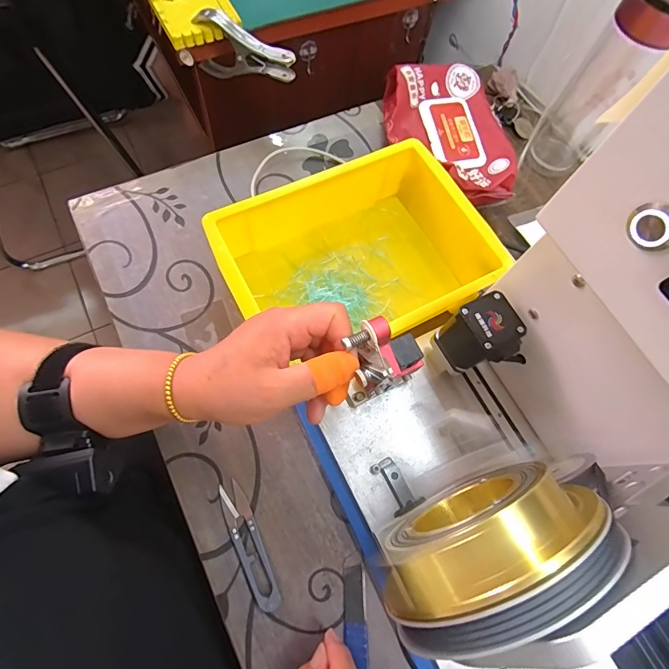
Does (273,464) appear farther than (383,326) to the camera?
Yes

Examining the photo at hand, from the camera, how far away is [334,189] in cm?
40.6

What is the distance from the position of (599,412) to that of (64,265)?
1.343 m

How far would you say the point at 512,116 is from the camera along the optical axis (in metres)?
0.523

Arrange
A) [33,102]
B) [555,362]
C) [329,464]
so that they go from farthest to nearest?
[33,102]
[329,464]
[555,362]

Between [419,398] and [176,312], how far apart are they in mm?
256

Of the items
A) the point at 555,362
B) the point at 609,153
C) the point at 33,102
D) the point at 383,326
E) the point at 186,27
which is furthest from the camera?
the point at 33,102

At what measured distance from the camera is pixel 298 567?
12.73 inches

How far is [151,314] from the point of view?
39.0cm

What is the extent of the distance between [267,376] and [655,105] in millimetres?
220

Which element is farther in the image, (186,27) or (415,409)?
(186,27)

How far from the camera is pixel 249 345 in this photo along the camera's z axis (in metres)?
0.245

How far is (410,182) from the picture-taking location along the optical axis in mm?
437

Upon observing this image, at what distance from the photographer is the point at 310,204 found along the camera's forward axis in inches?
15.91

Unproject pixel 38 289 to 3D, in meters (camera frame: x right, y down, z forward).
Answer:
(-0.894, -0.135, 1.153)

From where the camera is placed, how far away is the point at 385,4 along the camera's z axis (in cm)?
50.2

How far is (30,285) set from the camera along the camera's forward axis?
114.7 centimetres

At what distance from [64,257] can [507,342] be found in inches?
50.52

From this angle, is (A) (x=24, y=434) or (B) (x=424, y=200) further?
(B) (x=424, y=200)

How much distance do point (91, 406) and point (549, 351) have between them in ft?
1.142

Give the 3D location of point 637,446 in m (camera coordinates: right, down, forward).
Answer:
(0.210, 0.078, 0.275)

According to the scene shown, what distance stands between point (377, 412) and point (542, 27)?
0.525 meters

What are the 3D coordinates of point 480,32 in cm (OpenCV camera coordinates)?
(22.0, -45.7, 59.7)
